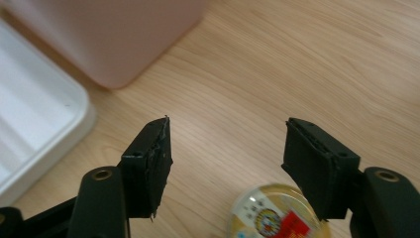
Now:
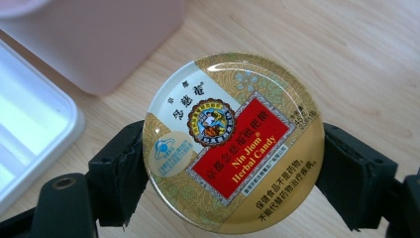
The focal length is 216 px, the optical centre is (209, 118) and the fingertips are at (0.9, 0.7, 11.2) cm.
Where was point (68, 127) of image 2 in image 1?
[75, 120]
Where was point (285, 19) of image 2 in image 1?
[310, 13]
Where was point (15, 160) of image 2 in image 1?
[11, 154]
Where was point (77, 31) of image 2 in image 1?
out of view
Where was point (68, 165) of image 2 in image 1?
[74, 165]
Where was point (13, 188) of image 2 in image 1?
[9, 186]
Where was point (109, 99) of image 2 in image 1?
[123, 93]
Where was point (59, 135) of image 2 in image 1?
[64, 128]
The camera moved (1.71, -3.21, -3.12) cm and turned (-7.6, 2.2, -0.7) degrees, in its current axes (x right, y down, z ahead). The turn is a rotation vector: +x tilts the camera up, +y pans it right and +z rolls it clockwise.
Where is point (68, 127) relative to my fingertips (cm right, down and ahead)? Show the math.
Same point in image 1: (75, 120)
Lens distortion: small
Without the rotation = (75, 120) rotated by (7.6, -2.2, 0.7) degrees = (62, 89)
Shift in y = 89 − 127 = -38 px
Pixels from centre = 89 − 118 = -29 px
Depth = (focal length × move down − pixels from centre × move ahead) / shift = (216 × (-3.21) − (-29) × (-3.12)) / (-38) = (-693.36 − 90.48) / (-38) = -783.84 / (-38) = 20.6 cm
Right of the camera ≈ -13.6 cm
Down from the camera ≈ 0.8 cm
From the fingertips = (right, down, depth) − fingertips = (-13.6, 0.8, 20.6) − (0.9, 0.7, 11.2) = (-14.5, 0.1, 9.4) cm
Between the fingers? no
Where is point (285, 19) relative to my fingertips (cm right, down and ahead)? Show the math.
Same point in image 1: (310, 13)
Lens distortion: small
Without the rotation = (310, 13) rotated by (7.6, -2.2, 0.7) degrees = (309, -21)
Shift in y = -21 − 19 = -40 px
Pixels from centre = -21 − 118 = -139 px
Depth = (focal length × move down − pixels from centre × move ahead) / shift = (216 × (-3.21) − (-139) × (-3.12)) / (-40) = (-693.36 − 433.68) / (-40) = -1127.04 / (-40) = 28.2 cm
Right of the camera ≈ 10.0 cm
Down from the camera ≈ -13.1 cm
From the fingertips = (right, down, depth) − fingertips = (10.0, -13.1, 28.2) − (0.9, 0.7, 11.2) = (9.1, -13.8, 17.0) cm
Between the fingers? no
